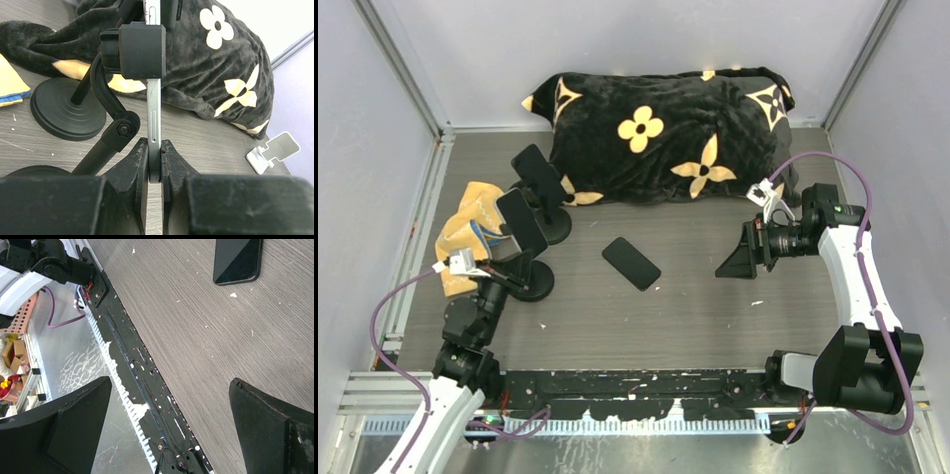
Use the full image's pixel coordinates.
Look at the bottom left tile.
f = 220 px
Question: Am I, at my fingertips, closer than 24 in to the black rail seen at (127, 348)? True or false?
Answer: true

